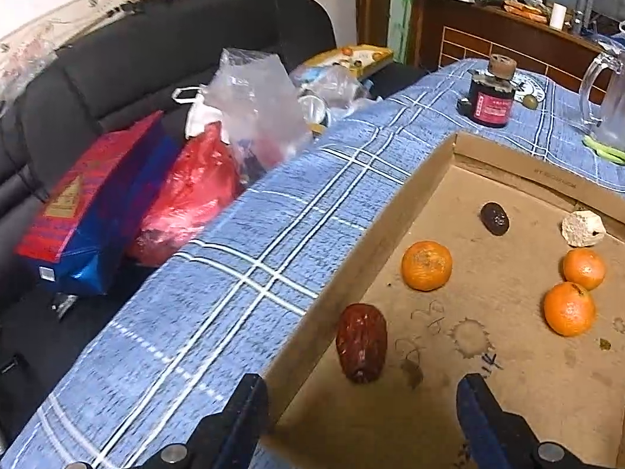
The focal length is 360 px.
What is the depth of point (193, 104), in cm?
79.9
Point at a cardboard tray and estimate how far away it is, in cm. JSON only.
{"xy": [386, 442], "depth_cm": 17.2}
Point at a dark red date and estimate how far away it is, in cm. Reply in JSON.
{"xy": [363, 330], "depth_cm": 18.9}
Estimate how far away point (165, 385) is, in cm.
17.4
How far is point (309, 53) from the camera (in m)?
1.045
